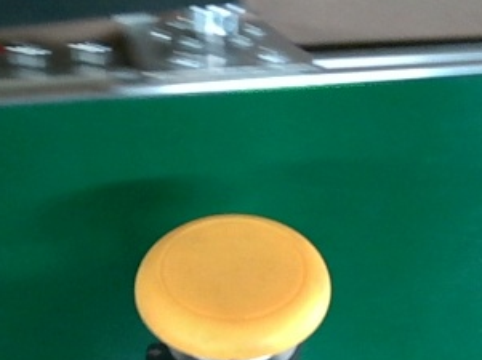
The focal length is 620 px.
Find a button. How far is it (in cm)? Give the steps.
Location: (231, 290)
Edge pixels: (173, 352), (294, 231)
Size in the image = √((294 − 173)² + (352 − 231)²) = 171 px
True size ≈ 3.7 cm
Depth = focal length × true size ÷ size in the image = 620 × 3.7 ÷ 171 = 13.4 cm
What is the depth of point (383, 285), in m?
0.210
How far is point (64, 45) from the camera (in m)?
0.170
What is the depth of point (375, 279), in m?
0.207
